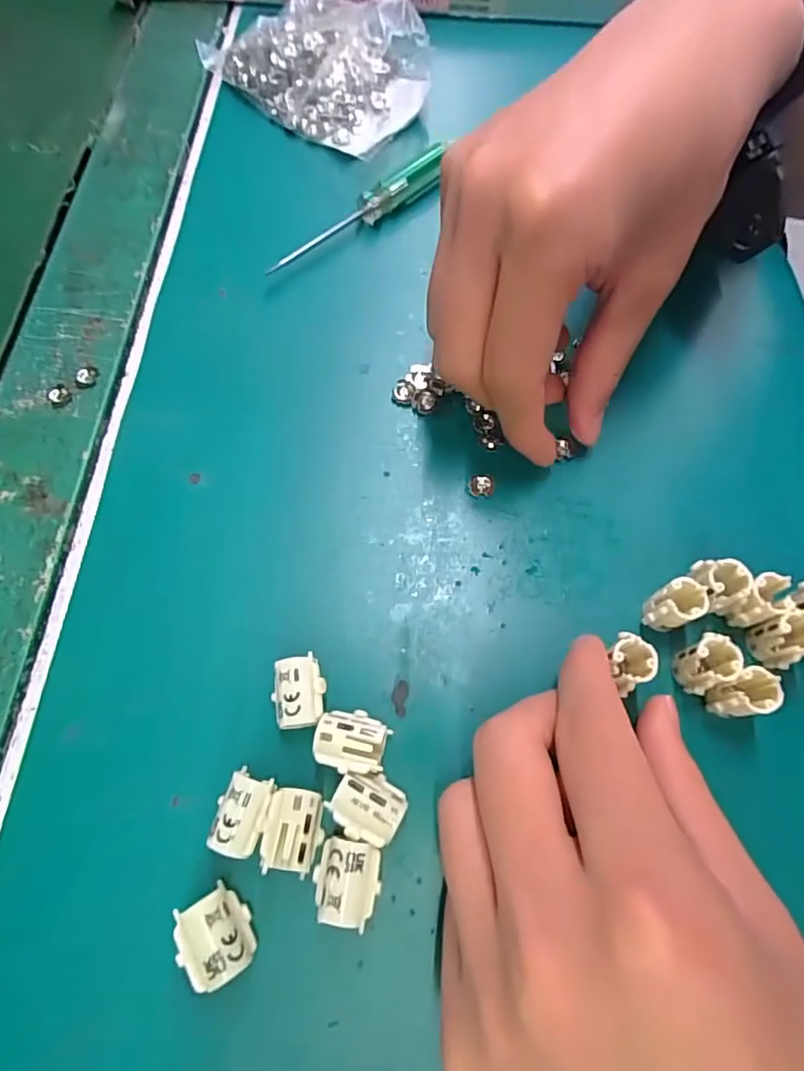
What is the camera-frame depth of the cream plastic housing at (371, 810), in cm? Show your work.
Edges: (337, 786), (399, 827)
Physical size parallel to the image plane ≈ 2.3 cm
Size in the image = sqrt((399 - 337)^2 + (827 - 786)^2) = 74 px
Focal length ≈ 560 px
Depth = focal length * physical size / size in the image = 560 * 2.3 / 74 = 17.4 cm
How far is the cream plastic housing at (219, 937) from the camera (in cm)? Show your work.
Edges: (176, 964), (251, 913)
Physical size parallel to the image plane ≈ 2.6 cm
Size in the image = sqrt((251 - 176)^2 + (964 - 913)^2) = 91 px
Depth = focal length * physical size / size in the image = 560 * 2.6 / 91 = 16.0 cm
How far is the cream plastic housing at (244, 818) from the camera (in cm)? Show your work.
Edges: (246, 767), (220, 855)
Physical size parallel to the image plane ≈ 2.9 cm
Size in the image = sqrt((246 - 220)^2 + (855 - 767)^2) = 92 px
Depth = focal length * physical size / size in the image = 560 * 2.9 / 92 = 17.7 cm
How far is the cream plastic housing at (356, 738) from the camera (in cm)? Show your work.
Edges: (314, 734), (391, 734)
Physical size parallel to the image plane ≈ 2.5 cm
Size in the image = 391 - 314 = 77 px
Depth = focal length * physical size / size in the image = 560 * 2.5 / 77 = 18.2 cm
